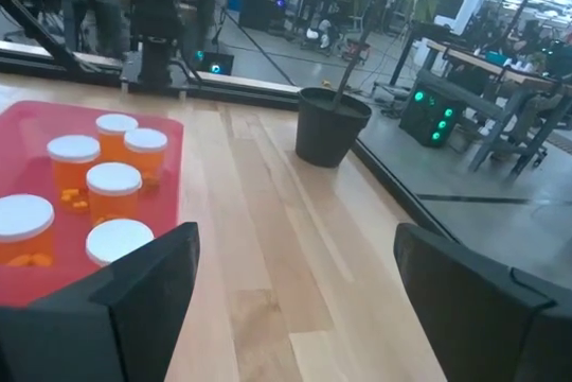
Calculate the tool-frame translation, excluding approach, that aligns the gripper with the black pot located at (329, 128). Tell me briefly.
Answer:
Go 88 millimetres to the right and 40 millimetres down.
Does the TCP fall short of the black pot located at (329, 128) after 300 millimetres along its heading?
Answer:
Yes
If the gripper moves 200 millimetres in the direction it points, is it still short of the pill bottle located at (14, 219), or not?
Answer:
No
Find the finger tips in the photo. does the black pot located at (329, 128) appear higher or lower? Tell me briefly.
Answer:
The black pot located at (329, 128) is higher in the photo.
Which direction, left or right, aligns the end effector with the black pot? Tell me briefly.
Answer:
Right!
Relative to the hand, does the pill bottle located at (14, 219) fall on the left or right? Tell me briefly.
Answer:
Left, no doubt.
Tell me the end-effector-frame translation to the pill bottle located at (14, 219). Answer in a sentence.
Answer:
It's 184 millimetres to the left, 46 millimetres down and 118 millimetres forward in the gripper's frame.
